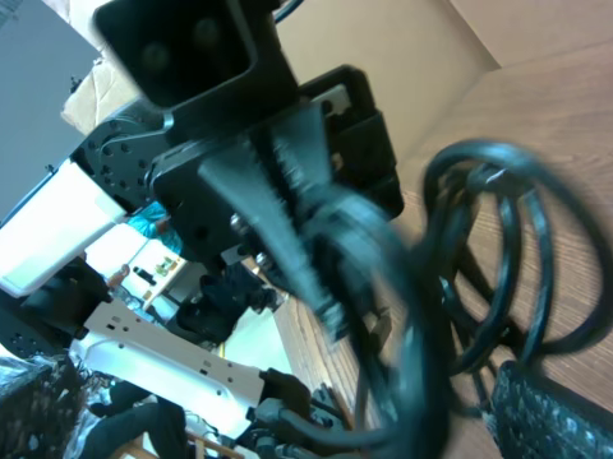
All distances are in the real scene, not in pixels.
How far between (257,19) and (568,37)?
0.846 metres

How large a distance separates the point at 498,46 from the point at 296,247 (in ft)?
3.314

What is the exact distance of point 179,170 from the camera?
0.155 metres

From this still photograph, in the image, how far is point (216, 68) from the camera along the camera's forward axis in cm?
14.1

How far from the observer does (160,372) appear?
1.367ft

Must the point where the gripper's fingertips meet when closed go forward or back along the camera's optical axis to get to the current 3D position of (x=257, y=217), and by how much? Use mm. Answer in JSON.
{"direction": "forward", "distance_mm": 35}

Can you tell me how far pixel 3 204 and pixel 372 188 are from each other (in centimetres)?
404.0

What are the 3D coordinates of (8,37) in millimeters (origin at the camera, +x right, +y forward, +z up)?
(-2302, 3107, 1485)

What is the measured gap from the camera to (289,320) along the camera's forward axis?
3.024 feet

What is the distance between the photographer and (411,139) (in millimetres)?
1028

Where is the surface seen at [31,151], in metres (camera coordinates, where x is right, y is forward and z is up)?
(-2.232, 3.281, 0.638)

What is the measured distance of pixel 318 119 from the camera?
0.483ft

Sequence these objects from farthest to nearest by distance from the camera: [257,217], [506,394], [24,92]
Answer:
1. [24,92]
2. [257,217]
3. [506,394]

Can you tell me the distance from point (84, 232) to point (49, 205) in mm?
33

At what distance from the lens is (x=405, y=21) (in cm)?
96.0

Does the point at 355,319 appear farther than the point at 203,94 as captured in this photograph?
No

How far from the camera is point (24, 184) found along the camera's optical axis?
10.896 ft

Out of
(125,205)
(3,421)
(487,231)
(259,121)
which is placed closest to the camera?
(3,421)

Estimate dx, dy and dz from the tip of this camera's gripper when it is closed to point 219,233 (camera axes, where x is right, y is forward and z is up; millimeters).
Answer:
(-35, 84, 32)

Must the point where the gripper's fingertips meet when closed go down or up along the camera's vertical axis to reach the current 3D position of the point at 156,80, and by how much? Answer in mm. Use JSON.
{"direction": "up", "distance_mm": 83}

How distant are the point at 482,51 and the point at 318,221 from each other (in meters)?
1.070

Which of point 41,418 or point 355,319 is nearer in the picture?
point 41,418

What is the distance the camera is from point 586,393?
14.55 inches

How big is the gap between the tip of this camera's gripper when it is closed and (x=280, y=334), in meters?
0.835

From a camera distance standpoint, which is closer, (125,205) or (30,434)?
(30,434)

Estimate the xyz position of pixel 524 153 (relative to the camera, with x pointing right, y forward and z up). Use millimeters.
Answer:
(353, 678, 123)

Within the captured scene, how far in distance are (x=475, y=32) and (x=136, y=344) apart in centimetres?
96.3
